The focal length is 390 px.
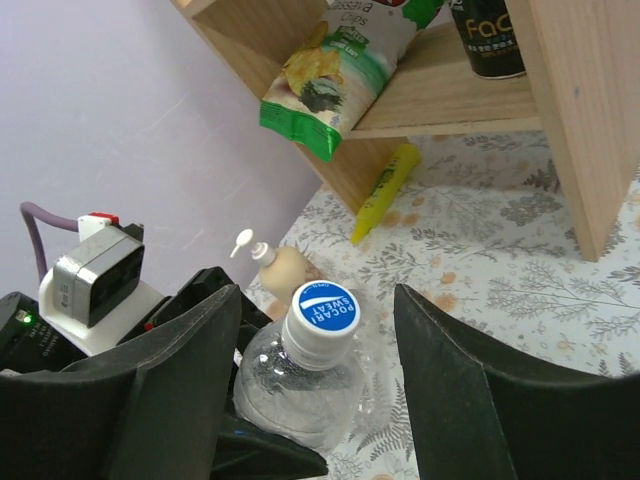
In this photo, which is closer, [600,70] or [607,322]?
[600,70]

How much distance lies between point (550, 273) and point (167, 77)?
66.6cm

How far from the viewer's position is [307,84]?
1.598 feet

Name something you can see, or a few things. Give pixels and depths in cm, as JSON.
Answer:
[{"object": "small pump bottle", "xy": [275, 265], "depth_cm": 57.4}, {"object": "cap", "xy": [323, 322], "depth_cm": 16.6}, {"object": "yellow tube", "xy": [385, 190], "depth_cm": 69.1}]

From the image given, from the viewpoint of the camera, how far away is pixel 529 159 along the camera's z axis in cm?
58.1

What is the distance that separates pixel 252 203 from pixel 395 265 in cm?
35.7

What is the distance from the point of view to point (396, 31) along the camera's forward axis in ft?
1.553

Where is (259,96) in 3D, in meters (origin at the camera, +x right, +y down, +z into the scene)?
(-0.087, -0.212, 0.563)

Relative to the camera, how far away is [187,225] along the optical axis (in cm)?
74.8

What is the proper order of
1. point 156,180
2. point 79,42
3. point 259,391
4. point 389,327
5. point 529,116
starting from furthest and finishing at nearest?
point 156,180
point 79,42
point 389,327
point 529,116
point 259,391

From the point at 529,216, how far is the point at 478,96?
0.704ft

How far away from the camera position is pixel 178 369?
0.084 m

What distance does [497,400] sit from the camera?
6.1 cm

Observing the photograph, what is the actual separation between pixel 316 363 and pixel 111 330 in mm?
123

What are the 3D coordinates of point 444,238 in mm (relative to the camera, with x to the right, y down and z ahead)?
(186, -9, 587)

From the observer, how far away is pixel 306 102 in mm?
489

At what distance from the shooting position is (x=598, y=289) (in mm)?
421

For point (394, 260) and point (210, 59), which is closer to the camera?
point (394, 260)
